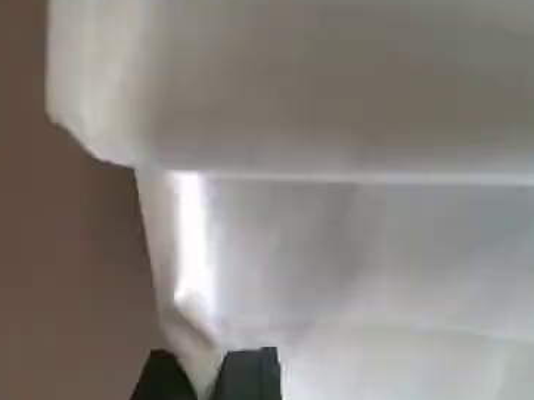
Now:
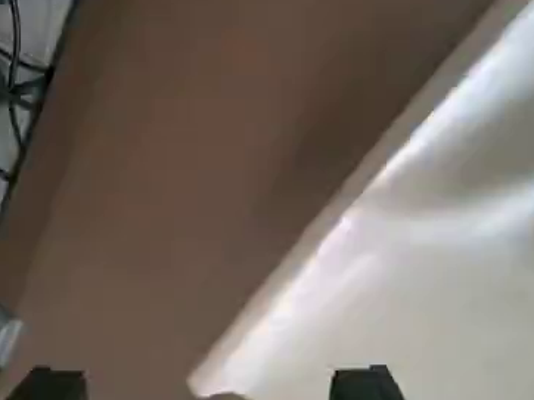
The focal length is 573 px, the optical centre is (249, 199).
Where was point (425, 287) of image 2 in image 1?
[306, 286]
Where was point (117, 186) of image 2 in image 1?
out of view
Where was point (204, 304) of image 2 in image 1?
out of view
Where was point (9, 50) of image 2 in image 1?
out of view
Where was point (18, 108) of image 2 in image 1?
out of view
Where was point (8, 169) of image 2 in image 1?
out of view
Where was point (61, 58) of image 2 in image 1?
out of view
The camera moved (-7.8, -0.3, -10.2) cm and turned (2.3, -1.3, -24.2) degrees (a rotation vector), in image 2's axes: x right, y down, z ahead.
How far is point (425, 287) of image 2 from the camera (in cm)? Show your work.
Same point in image 1: (306, 286)
Lens distortion: small
Corrected for the turn = (306, 286) rotated by (-2.3, 1.3, 24.2) degrees = (273, 328)
Disparity in x = 273 - 425 = -152 px
Pixels from centre = 273 - 249 = 24 px
Depth = (focal length * move right - pixels from centre * move ahead) / disparity = (573 * (-7.8) - 24 * (-10.2)) / (-152) = (-4469.4 - (-244.8)) / (-152) = -4224.6 / (-152) = 27.8 cm
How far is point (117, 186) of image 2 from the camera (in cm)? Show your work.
Same point in image 1: out of view, so can't triangulate
Estimated depth ~ 33.3 cm
